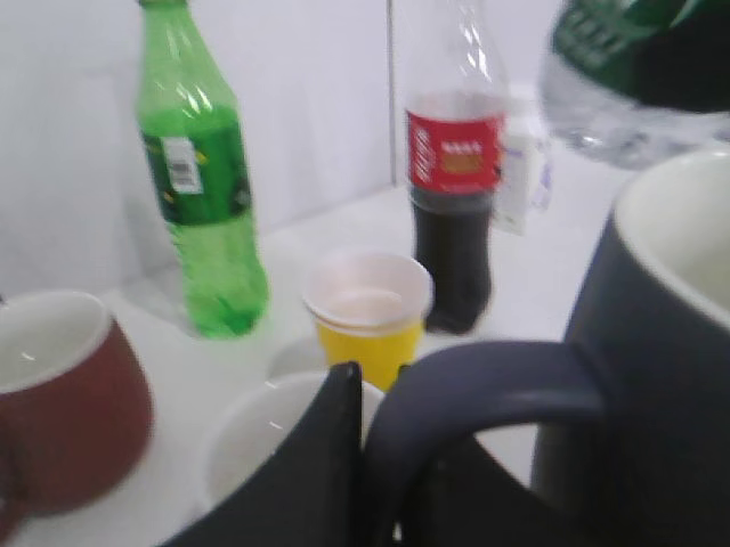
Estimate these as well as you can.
Please give distance of the handle at (x=491, y=382) from the maroon mug at (x=63, y=399). (in meters) Answer: 0.24 m or so.
What depth does the camera see the maroon mug at (x=63, y=399) at (meters)? Answer: That's 0.26 m.
camera distance: the spot at (x=289, y=416) less than the handle at (x=491, y=382)? Answer: no
Find the depth of the spot at (x=106, y=374). (in meters) Answer: Maybe 0.28 m.
